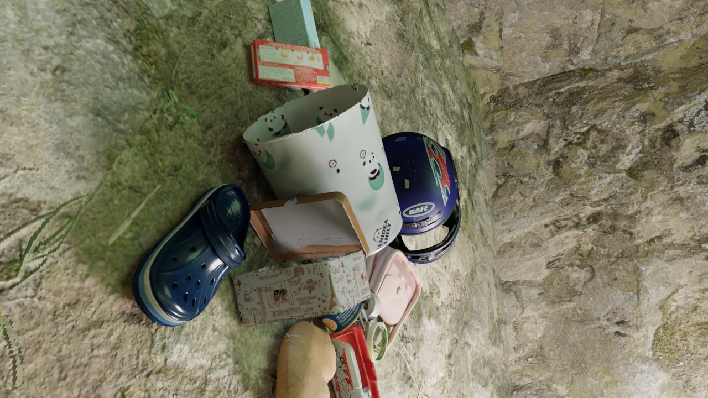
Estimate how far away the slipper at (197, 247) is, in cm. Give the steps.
Opposite edges: (249, 202), (143, 312)
True span across the view ≈ 20.3 cm
Span in pixels = √((249 - 143)² + (312 - 202)²) = 153 px
Focal length ≈ 510 px
Depth = focal length × true span / span in pixels = 510 × 20.3 / 153 = 67.7 cm
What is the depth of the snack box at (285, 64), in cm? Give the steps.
Opposite edges: (250, 60), (329, 70)
True span across the view ≈ 14.9 cm
Span in pixels = √((329 - 250)² + (70 - 60)²) = 80 px
Depth = focal length × true span / span in pixels = 510 × 14.9 / 80 = 95.0 cm
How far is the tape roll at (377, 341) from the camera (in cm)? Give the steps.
Opposite edges: (379, 321), (373, 361)
True span across the view ≈ 8.8 cm
Span in pixels = √((379 - 373)² + (361 - 321)²) = 40 px
Depth = focal length × true span / span in pixels = 510 × 8.8 / 40 = 112.2 cm
